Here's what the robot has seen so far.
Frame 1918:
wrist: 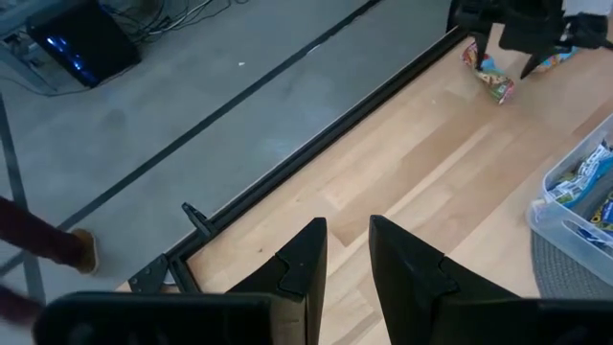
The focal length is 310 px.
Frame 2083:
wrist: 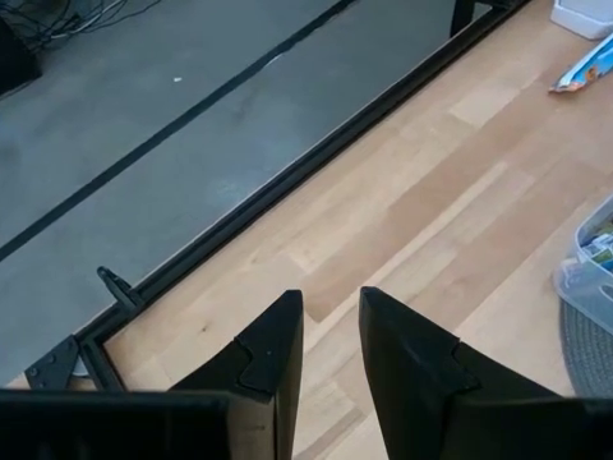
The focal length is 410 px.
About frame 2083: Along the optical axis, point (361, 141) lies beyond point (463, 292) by 119 mm.
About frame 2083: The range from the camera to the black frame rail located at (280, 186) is 511 mm.
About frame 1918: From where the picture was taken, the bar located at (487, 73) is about 495 mm away.
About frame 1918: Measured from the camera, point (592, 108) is 451 mm away.
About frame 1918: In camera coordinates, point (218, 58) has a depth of 2270 mm.
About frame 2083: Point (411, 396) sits 71 mm from the camera.
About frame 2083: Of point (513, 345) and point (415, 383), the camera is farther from point (513, 345).
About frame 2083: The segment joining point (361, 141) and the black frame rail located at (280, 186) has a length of 123 mm.
